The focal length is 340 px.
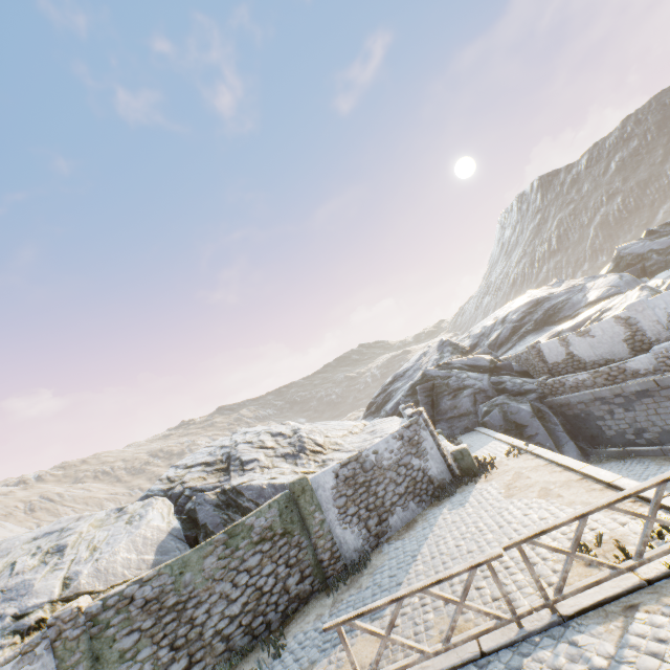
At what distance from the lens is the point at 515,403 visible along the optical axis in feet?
65.2

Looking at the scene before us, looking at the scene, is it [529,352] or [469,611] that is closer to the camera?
[469,611]

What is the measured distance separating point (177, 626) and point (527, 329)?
1197 inches

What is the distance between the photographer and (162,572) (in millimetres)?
8906

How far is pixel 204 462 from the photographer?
64.8ft

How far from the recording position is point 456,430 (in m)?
21.8

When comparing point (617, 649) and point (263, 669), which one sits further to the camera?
point (263, 669)

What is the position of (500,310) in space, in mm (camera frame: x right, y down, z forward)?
(18156, -2692, 36656)

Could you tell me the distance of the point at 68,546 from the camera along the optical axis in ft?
36.2

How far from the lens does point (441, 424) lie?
2300 cm

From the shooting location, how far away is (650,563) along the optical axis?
222 inches

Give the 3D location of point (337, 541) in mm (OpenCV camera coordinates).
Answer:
(85, 6722, 10891)

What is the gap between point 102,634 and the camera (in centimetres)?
800

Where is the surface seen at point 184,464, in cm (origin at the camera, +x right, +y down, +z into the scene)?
(-920, 792, 2052)

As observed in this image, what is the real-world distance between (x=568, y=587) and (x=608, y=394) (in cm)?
1435

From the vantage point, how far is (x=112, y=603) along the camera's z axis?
8.28 metres

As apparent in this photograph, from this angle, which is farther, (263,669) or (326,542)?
(326,542)

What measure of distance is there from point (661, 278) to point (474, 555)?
97.3ft

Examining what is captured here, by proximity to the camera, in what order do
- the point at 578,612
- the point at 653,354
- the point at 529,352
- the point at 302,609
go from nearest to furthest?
1. the point at 578,612
2. the point at 302,609
3. the point at 653,354
4. the point at 529,352

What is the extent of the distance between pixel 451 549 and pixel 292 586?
4801 mm

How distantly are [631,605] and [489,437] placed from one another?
43.5ft

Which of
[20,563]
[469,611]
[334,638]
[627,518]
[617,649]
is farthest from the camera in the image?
[20,563]

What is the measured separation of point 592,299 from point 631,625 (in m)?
28.9
